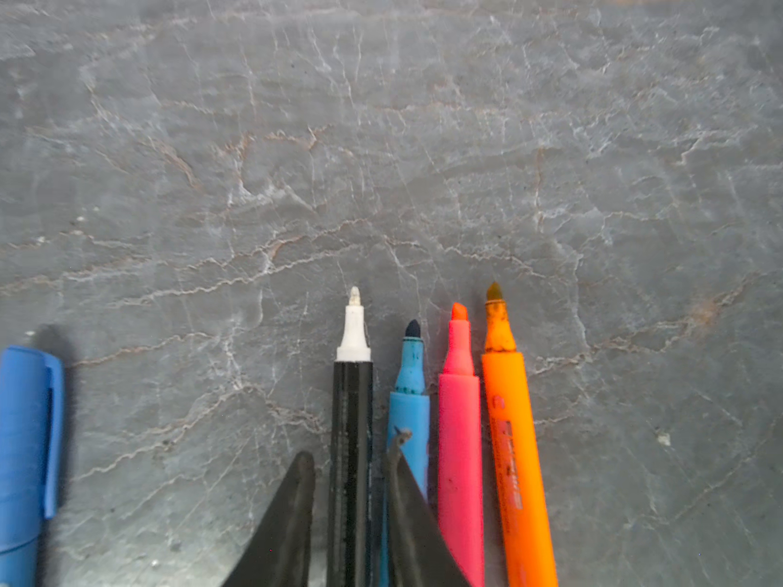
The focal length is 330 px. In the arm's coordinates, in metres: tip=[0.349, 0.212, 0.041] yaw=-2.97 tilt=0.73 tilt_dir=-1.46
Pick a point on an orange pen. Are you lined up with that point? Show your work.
Orange pen: at (526, 529)
Spot straight below the gripper: (342, 460)
Offset right in the picture: about 0.063 m
Offset up in the picture: about -0.020 m
Picture right, in the arm's axes = (cos(yaw), sin(yaw)) = (cos(-2.97), sin(-2.97)) = (-0.985, -0.171)
Picture up, in the arm's axes = (-sin(yaw), cos(yaw)) = (0.171, -0.985)
Move = offset right * picture right + offset up * picture up = 0.063 * (-0.985, -0.171) + (-0.020) * (0.171, -0.985) = (-0.065, 0.009) m
Target = tip + move = (0.349, 0.212) + (-0.065, 0.009) = (0.284, 0.221) m
Length of the move = sqrt((-0.065)^2 + 0.009^2) = 0.066 m
Lined up (within 0.02 m)? 0.066 >= 0.02, so no
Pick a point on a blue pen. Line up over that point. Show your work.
Blue pen: at (30, 380)
Spot straight below the gripper: (342, 460)
Offset right in the picture: about -0.104 m
Offset up in the picture: about 0.024 m
Picture right, in the arm's axes = (cos(yaw), sin(yaw)) = (cos(-2.97), sin(-2.97)) = (-0.985, -0.171)
Picture up, in the arm's axes = (-sin(yaw), cos(yaw)) = (0.171, -0.985)
Move = offset right * picture right + offset up * picture up = -0.104 * (-0.985, -0.171) + 0.024 * (0.171, -0.985) = (0.107, -0.006) m
Target = tip + move = (0.349, 0.212) + (0.107, -0.006) = (0.456, 0.206) m
Length of the move = sqrt(0.107^2 + (-0.006)^2) = 0.107 m
Lined up before the move (within 0.02 m)? 0.107 >= 0.02, so no
